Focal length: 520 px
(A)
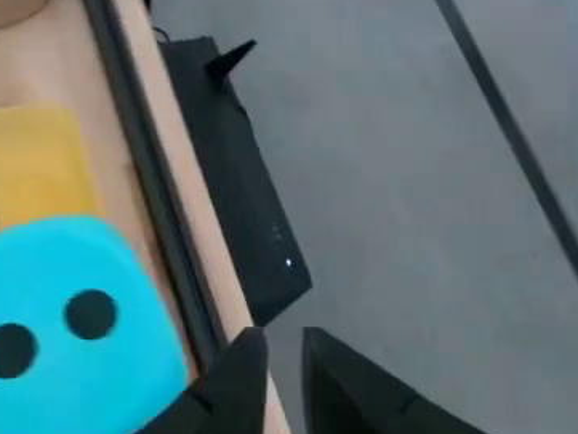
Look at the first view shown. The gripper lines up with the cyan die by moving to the left.
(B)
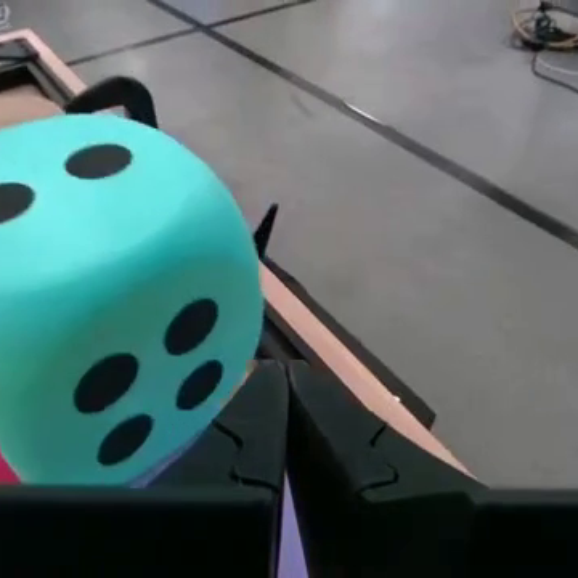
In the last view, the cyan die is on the left.
